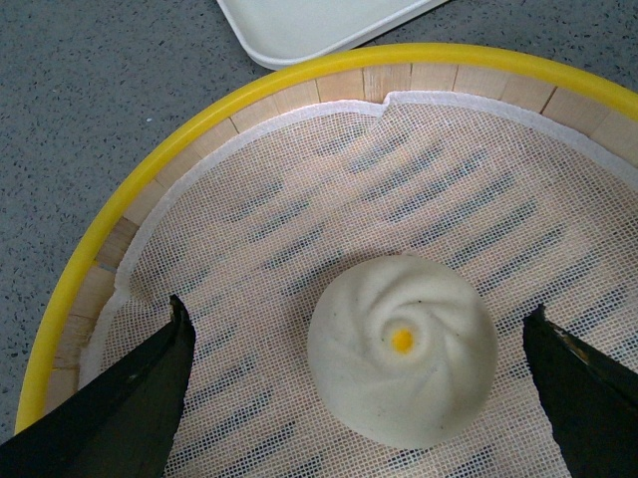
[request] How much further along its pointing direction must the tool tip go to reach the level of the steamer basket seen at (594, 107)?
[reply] About 5.5 centimetres
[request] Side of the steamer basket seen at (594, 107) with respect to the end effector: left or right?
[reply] Right
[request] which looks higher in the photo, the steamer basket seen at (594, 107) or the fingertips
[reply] The steamer basket seen at (594, 107)
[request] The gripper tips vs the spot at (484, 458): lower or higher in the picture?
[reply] Higher
